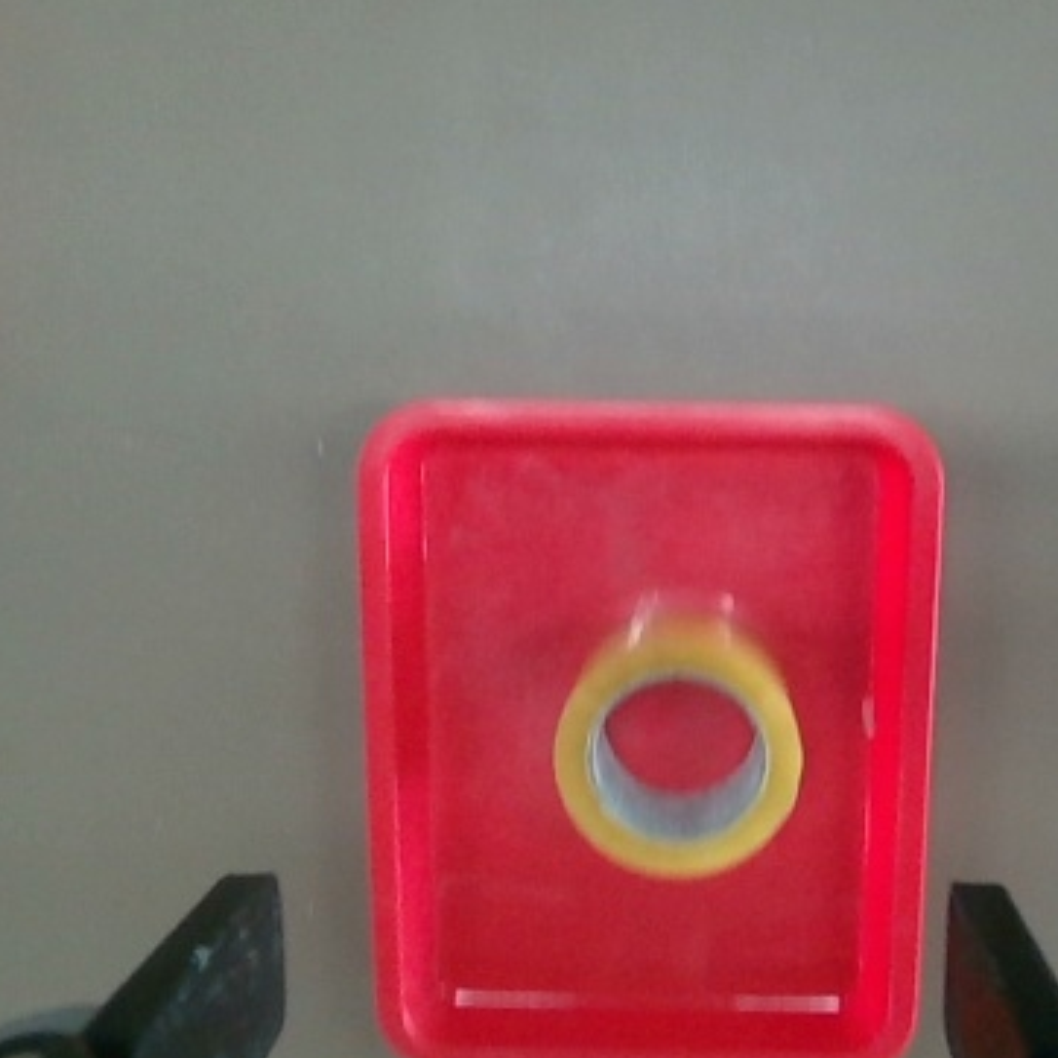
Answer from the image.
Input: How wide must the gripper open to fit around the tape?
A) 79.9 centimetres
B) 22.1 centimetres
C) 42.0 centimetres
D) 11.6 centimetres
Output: D) 11.6 centimetres
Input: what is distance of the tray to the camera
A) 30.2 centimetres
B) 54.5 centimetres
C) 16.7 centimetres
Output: B) 54.5 centimetres
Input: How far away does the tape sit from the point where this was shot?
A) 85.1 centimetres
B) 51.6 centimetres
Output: B) 51.6 centimetres
